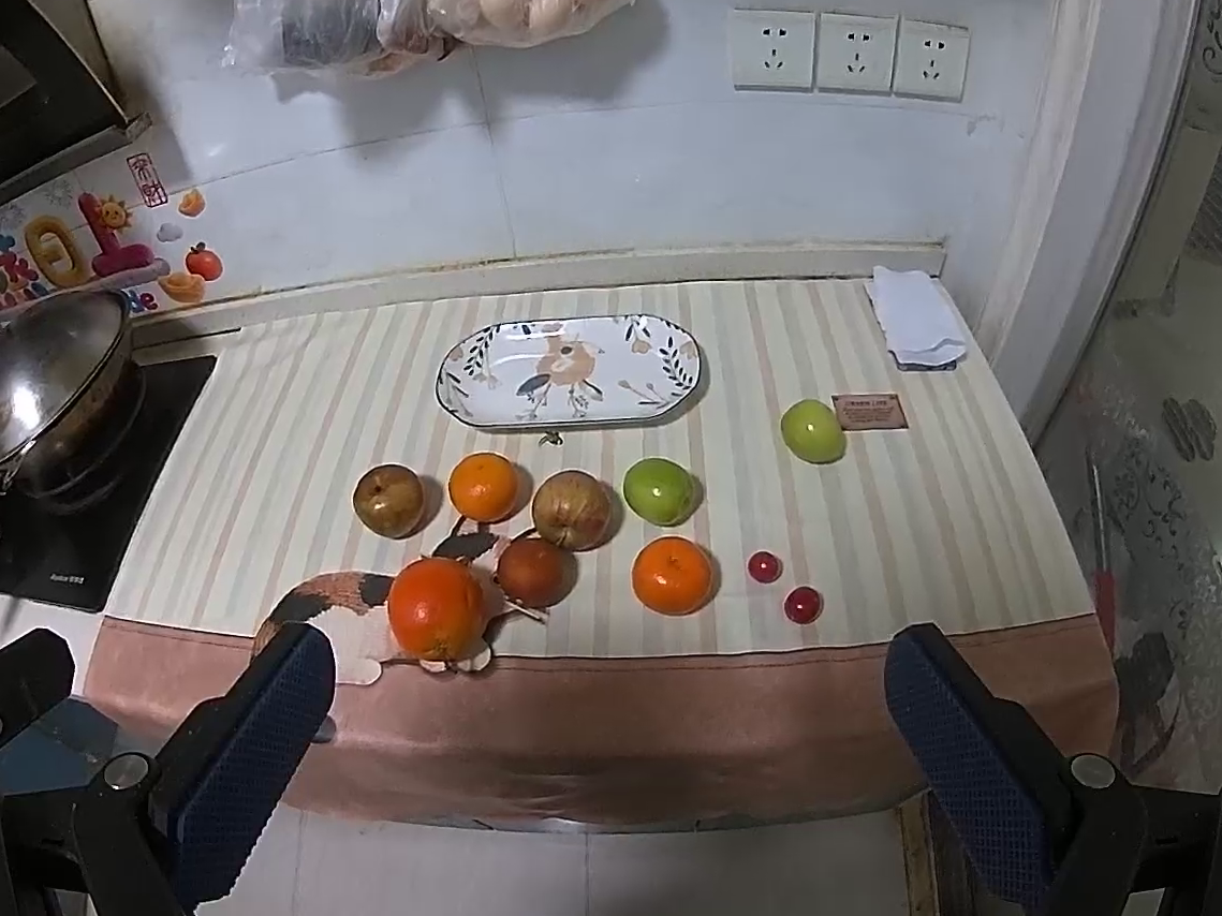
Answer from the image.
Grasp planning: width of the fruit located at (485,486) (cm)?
That'd be about 6 cm.
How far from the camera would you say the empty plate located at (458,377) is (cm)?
The depth is 70 cm.
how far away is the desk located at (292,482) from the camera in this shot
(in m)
Close to 0.64 m.
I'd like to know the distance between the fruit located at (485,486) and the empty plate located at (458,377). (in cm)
I get 18 cm.
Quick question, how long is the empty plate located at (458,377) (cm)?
I'd guess 28 cm.
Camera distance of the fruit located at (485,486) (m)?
The camera is 0.57 m from the fruit located at (485,486).
